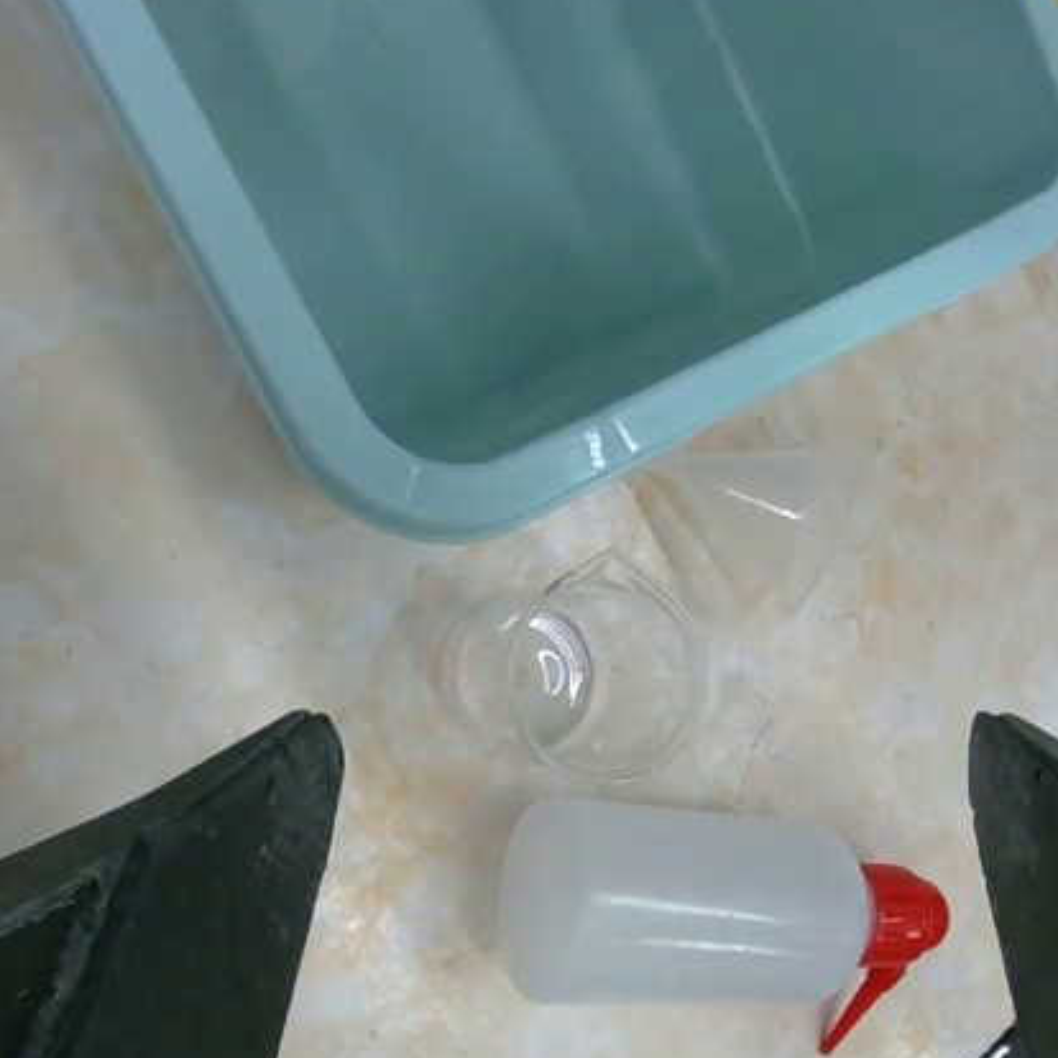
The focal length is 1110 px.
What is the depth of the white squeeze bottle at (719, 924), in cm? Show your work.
Actual size ~ 5.4 cm
Edge pixels: (707, 997), (739, 816)
Size in the image = sqrt((739 - 707)**2 + (997 - 816)**2) = 184 px
Depth = focal length * actual size / size in the image = 1110 * 5.4 / 184 = 32.6 cm
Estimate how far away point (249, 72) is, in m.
0.33
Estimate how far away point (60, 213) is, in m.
0.30
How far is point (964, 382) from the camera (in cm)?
43.6
